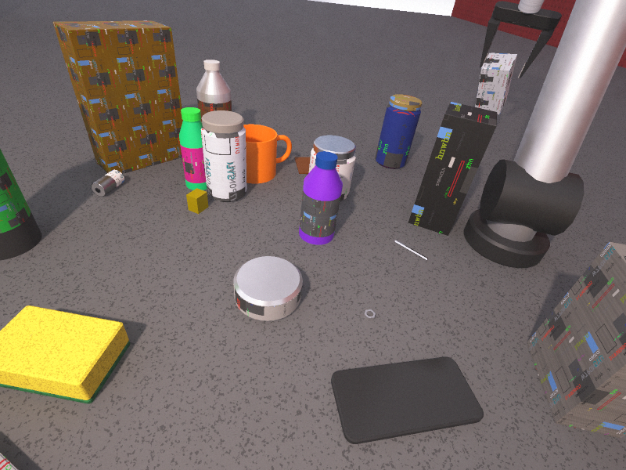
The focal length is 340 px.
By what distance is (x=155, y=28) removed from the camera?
0.563 meters

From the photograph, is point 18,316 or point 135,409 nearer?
point 135,409

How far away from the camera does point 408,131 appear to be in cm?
71.6

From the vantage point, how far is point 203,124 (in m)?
0.531

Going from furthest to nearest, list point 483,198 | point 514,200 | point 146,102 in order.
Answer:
point 146,102
point 483,198
point 514,200

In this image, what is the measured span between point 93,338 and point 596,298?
0.487 m

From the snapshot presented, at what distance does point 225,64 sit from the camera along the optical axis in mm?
1342

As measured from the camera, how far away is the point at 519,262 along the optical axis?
1.746 ft

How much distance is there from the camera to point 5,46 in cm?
122.5

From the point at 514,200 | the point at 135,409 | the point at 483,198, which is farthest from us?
the point at 483,198

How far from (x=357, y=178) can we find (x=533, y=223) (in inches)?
13.10

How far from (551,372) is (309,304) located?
0.278 metres

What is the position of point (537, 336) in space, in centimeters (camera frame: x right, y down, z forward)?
(26.7, 12.1, 41.1)

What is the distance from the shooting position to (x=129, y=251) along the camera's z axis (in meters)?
0.484

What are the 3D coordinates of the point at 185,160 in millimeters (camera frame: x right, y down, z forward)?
(-220, -128, 592)

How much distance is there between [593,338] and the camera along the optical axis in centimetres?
32.5

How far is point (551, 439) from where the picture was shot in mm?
340

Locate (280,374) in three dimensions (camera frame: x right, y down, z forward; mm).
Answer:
(-34, 147, 365)

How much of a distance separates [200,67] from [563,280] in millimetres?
1287

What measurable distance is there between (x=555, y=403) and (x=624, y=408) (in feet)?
0.184

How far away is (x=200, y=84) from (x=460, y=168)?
516 millimetres

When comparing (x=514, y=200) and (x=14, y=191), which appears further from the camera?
(x=514, y=200)

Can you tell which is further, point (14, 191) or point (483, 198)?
point (483, 198)
